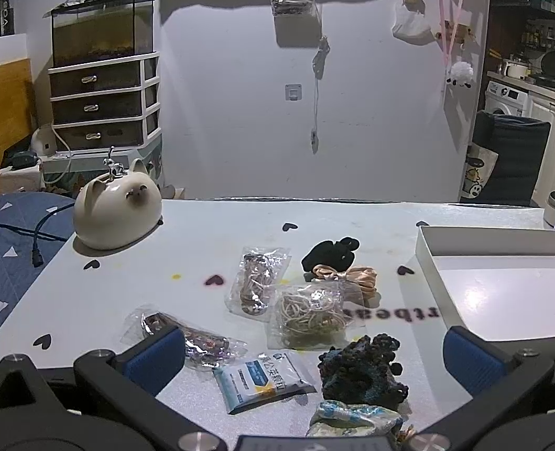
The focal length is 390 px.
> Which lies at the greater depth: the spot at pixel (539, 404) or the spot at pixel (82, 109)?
spot at pixel (82, 109)
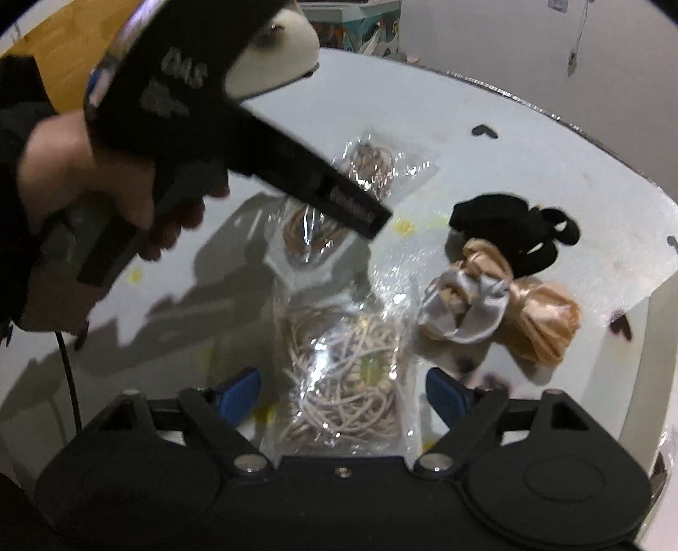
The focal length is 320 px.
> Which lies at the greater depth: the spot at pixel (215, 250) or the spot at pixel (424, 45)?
spot at pixel (424, 45)
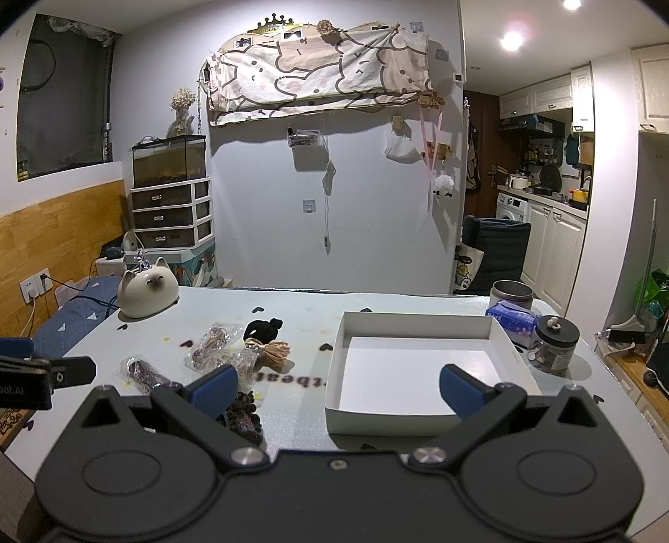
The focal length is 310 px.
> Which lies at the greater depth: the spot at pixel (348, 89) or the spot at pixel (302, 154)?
spot at pixel (302, 154)
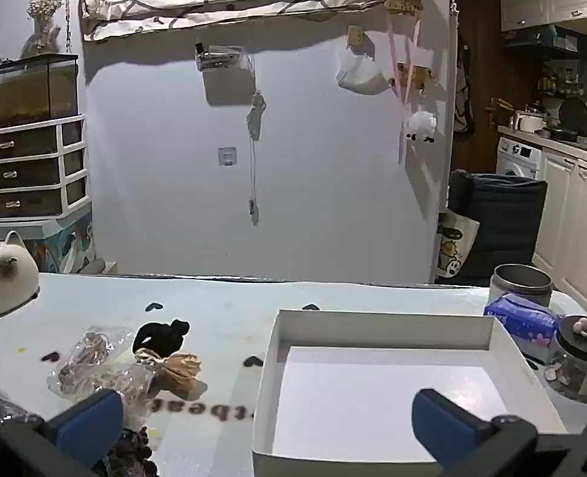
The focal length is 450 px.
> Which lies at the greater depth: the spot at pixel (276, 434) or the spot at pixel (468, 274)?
spot at pixel (468, 274)
